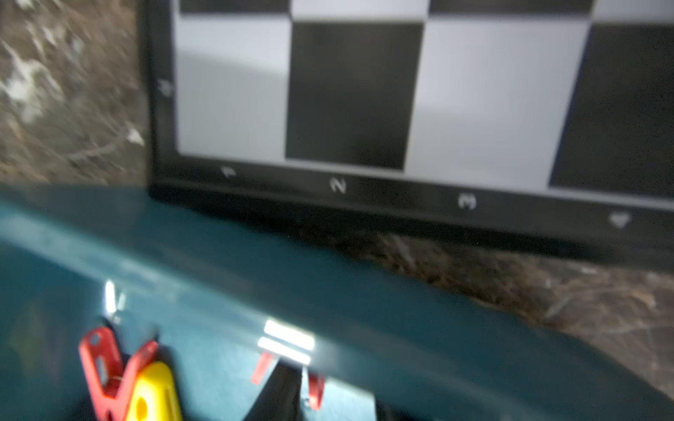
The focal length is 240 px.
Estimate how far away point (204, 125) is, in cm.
6.7
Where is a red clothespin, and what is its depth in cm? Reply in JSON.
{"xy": [111, 395], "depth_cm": 11.5}
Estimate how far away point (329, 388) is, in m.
0.10
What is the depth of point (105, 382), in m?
0.12
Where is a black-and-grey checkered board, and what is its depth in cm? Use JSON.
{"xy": [523, 94], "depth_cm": 5.1}
